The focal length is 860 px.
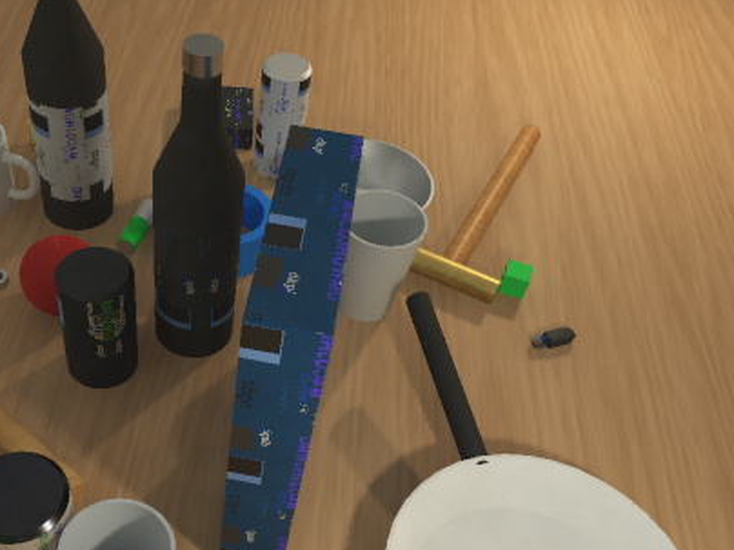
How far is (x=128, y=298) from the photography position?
2.300 ft

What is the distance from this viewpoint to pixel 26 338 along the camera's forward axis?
785mm

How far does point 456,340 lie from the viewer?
34.67 inches

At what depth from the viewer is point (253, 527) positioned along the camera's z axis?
0.611 meters

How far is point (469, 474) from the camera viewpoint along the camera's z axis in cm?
72.4

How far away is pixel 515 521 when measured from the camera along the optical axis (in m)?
0.735

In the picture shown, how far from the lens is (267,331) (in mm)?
465
